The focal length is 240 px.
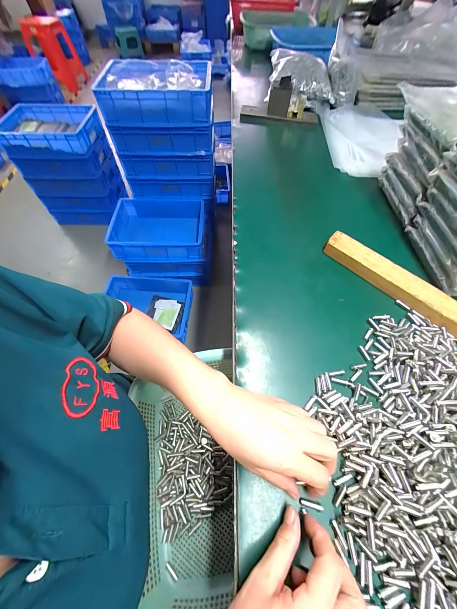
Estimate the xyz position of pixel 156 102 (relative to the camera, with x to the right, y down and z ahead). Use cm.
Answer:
(-25.5, -71.7, 84.4)

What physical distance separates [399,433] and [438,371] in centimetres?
9.1

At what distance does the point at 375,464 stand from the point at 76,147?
1.514 metres

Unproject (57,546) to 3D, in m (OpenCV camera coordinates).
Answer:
(-0.103, 0.147, 0.144)

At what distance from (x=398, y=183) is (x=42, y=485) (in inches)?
25.08

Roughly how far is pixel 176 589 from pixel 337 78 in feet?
3.371

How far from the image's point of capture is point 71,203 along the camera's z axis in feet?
4.510

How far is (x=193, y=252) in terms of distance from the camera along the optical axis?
3.436 ft

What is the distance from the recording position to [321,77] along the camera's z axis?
644mm

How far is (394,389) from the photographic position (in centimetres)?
28.9

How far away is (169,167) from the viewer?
3.449 ft

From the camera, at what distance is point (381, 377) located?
300 millimetres

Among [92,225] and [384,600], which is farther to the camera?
[92,225]

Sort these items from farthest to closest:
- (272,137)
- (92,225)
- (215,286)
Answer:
(92,225), (215,286), (272,137)

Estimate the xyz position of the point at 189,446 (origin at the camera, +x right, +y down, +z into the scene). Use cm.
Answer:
(-6.2, 22.3, 37.5)

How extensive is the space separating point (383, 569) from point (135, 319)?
1.154 feet

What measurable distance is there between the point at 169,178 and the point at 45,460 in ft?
3.804

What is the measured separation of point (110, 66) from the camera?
36.23 inches

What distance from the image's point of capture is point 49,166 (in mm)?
1175

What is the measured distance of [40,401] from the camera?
0.547ft

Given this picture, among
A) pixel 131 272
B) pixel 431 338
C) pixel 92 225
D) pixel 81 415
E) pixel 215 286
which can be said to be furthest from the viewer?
pixel 92 225
